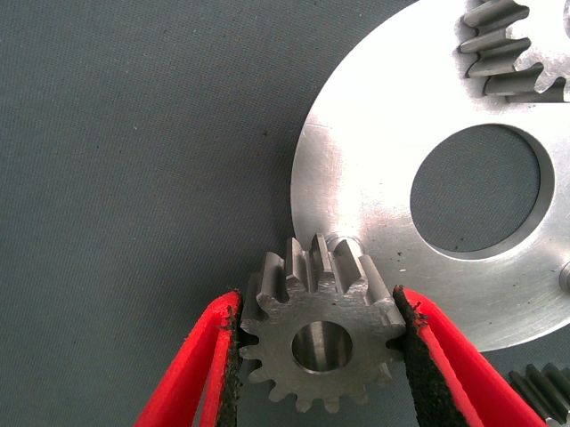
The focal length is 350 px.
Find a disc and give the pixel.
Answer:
[374,160]

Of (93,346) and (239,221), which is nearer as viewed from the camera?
(239,221)

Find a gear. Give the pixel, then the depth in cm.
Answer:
(320,334), 9.2 cm

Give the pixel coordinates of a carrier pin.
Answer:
(339, 240)

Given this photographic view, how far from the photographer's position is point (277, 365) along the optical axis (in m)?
0.086

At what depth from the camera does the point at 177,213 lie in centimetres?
13.9

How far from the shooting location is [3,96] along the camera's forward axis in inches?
4.97

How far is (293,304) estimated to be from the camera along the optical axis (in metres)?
0.080

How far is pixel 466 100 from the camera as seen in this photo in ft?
0.376

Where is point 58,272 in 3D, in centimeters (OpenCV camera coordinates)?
(-10.1, 2.3, 14.9)

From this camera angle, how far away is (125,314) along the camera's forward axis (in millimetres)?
154

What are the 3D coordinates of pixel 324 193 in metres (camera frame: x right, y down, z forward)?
(0.014, -0.010, 0.127)

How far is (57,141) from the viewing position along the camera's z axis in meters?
0.131

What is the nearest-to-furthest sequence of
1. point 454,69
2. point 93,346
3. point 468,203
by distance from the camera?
1. point 454,69
2. point 468,203
3. point 93,346

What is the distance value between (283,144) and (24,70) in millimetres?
98

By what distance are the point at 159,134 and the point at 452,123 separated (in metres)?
0.106

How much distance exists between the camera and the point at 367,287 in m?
0.079

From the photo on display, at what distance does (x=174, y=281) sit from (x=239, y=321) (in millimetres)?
74

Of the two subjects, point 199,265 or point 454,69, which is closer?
point 454,69
